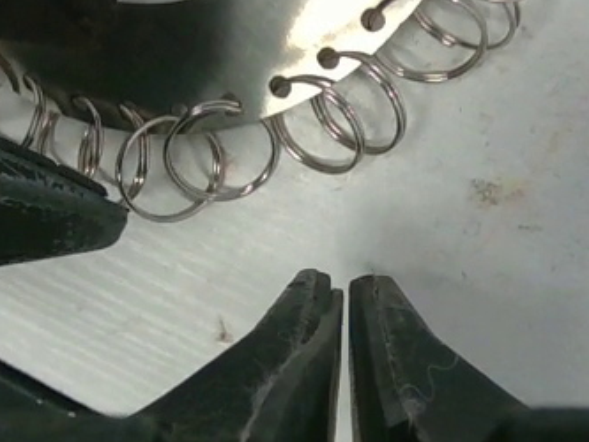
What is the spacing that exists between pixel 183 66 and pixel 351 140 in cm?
3.8

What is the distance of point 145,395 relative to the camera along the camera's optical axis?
194 millimetres

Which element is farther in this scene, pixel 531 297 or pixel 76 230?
pixel 531 297

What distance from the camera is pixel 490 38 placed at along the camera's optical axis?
0.15 m

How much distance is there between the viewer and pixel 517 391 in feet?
0.56

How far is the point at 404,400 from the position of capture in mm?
81

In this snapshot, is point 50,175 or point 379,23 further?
point 379,23

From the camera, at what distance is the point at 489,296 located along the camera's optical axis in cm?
16.5

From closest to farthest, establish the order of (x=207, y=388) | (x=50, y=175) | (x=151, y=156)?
(x=207, y=388), (x=50, y=175), (x=151, y=156)

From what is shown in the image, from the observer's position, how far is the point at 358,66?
15.4 centimetres

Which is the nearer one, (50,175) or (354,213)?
(50,175)

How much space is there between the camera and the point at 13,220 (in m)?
0.11

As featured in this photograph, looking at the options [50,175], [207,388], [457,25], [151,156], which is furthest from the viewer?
[151,156]

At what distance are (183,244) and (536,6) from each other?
0.303 ft

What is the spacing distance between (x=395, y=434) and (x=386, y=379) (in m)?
0.02

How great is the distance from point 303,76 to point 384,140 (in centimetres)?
2.1

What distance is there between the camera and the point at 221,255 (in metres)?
0.18

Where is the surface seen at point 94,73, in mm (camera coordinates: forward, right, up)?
(166, -42, 31)

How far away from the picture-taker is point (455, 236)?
0.16m

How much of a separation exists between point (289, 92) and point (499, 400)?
0.09 metres

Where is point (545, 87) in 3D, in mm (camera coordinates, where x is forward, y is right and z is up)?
(148, 50, 26)

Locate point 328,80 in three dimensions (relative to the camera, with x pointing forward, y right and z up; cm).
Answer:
(15.5, 0.7, 2.8)
